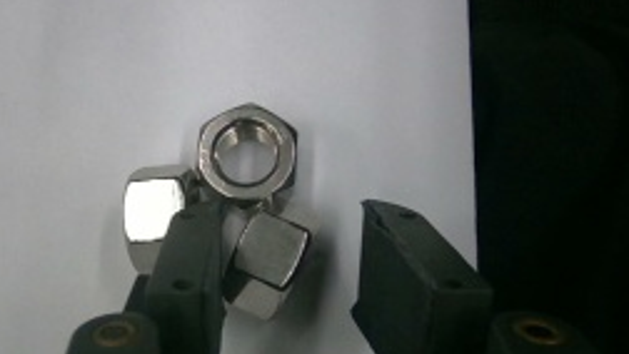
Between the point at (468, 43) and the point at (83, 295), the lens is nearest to the point at (83, 295).
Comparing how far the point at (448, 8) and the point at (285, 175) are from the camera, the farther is the point at (448, 8).
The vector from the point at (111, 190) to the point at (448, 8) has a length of 9.2 centimetres.
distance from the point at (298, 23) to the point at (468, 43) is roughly 4.1 centimetres
